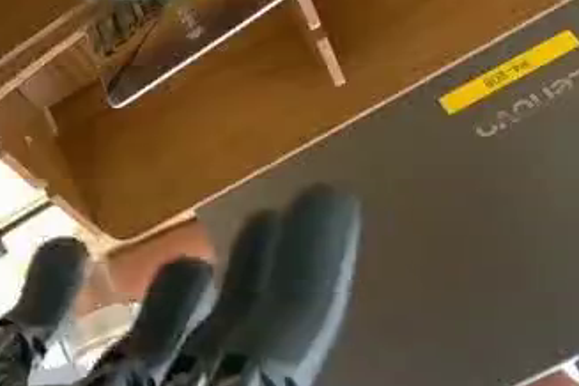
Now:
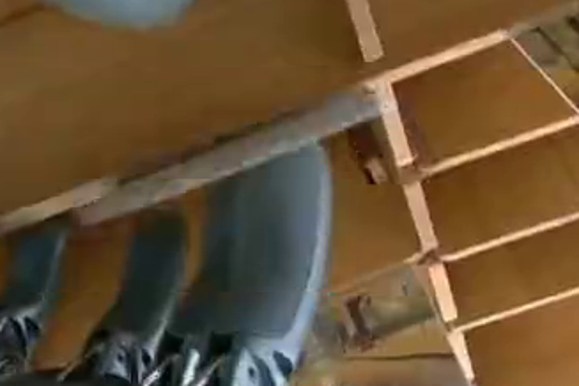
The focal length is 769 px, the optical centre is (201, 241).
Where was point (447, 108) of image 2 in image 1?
out of view
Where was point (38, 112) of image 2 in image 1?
out of view
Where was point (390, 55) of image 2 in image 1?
out of view
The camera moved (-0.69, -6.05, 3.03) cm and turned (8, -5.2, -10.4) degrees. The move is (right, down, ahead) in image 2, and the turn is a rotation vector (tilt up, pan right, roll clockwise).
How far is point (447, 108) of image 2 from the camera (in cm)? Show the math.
In image 1: out of view, so can't triangulate
Estimated depth ~ 16.5 cm
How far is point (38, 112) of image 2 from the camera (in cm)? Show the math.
In image 1: out of view, so can't triangulate
Estimated depth ~ 16.4 cm
